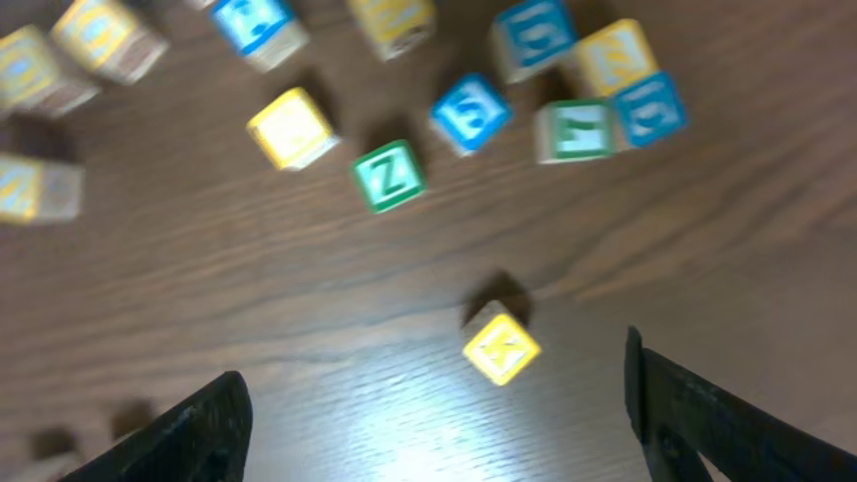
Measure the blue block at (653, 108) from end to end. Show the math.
Physical span: about 3.1 cm
Endpoints: (623, 123), (680, 96)
Span in pixels = sqrt((680 - 623)^2 + (123 - 96)^2) = 63 px
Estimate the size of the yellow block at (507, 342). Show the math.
Physical span: about 3.2 cm
Endpoints: (481, 369), (523, 328)
Span in pixels = sqrt((523 - 481)^2 + (369 - 328)^2) = 59 px
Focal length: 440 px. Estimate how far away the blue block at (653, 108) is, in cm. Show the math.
Distance from the camera = focal length * physical span / span in pixels = 440 * 3.1 / 63 = 21.7 cm
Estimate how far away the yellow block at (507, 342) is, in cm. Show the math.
Distance from the camera = focal length * physical span / span in pixels = 440 * 3.2 / 59 = 23.9 cm
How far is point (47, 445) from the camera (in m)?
0.27
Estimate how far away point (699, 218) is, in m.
0.26
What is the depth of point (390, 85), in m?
0.25
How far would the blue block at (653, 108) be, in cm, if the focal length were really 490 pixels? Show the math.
Distance from the camera = focal length * physical span / span in pixels = 490 * 3.1 / 63 = 24.1 cm
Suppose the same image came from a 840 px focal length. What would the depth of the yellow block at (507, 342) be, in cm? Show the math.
Distance from the camera = focal length * physical span / span in pixels = 840 * 3.2 / 59 = 45.6 cm
